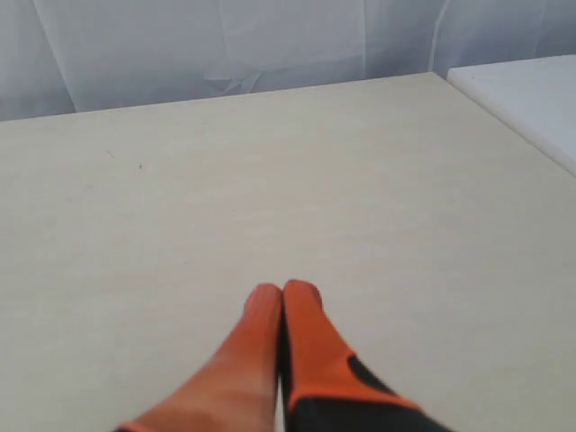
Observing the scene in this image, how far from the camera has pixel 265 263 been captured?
1.224 ft

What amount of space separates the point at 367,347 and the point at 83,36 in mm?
588

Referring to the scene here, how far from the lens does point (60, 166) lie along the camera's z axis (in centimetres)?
51.9

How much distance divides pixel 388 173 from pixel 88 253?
30.4 centimetres

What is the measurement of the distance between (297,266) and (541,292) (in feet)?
0.605

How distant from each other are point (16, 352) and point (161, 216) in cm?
16.3

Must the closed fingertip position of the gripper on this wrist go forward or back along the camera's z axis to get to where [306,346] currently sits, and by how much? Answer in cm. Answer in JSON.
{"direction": "back", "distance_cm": 3.6}

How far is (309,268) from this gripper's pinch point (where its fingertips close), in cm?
24.8

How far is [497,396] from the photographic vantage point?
0.272m

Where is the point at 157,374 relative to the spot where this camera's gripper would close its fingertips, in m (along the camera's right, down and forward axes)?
(-0.085, 0.086, 0.175)

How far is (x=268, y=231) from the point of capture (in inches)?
15.98

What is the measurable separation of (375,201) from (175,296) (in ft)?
0.681

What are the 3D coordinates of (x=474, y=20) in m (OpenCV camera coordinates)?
(0.300, -0.282, 0.715)

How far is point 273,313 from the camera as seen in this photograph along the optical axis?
0.096 meters

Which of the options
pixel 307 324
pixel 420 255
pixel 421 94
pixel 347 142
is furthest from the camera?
pixel 421 94

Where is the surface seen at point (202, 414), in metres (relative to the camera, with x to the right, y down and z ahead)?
(-0.012, 0.030, 0.062)

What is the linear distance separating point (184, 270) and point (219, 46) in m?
0.423

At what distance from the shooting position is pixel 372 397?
68 mm

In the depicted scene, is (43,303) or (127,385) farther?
(43,303)

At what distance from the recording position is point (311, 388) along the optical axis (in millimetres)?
70

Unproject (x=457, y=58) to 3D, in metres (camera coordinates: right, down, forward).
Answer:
(0.286, -0.231, 0.749)

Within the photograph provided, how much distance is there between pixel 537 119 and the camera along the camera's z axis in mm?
534

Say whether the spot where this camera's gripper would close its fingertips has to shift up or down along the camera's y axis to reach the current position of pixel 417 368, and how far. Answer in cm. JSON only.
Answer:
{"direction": "down", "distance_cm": 8.0}

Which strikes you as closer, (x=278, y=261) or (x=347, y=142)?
(x=278, y=261)

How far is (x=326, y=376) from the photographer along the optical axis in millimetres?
74

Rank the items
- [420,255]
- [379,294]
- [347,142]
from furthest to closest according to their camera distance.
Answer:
[347,142] → [420,255] → [379,294]

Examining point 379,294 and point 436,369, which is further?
point 379,294
